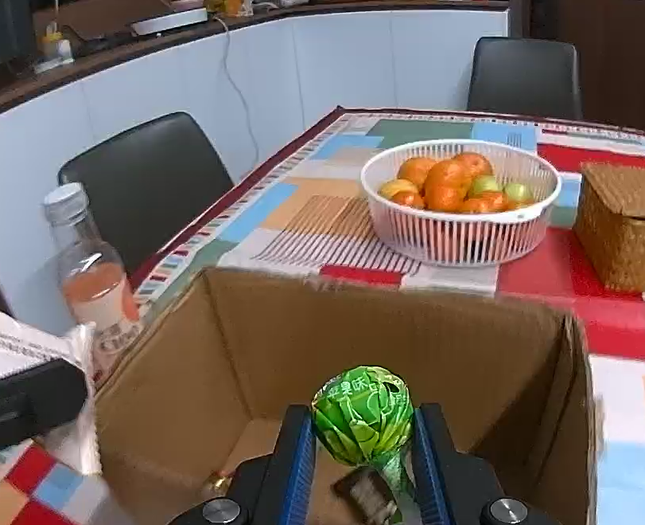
the point at x=448, y=135 observed depth: 38.1 inches
the fruit basket at x=461, y=204 observed depth: 21.3 inches
the cardboard box at x=355, y=322 observed depth: 11.5 inches
the point at x=465, y=436 observed depth: 12.3 inches
the point at x=552, y=1 observed depth: 73.8 inches
